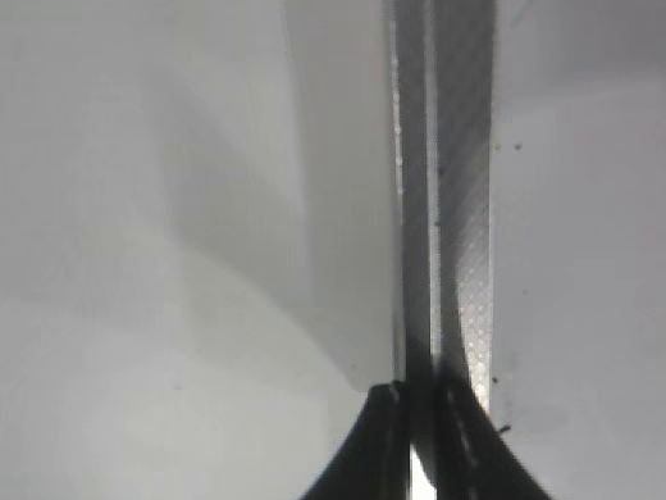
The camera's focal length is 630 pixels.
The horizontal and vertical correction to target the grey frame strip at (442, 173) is 0.00 meters right and 0.05 meters up.
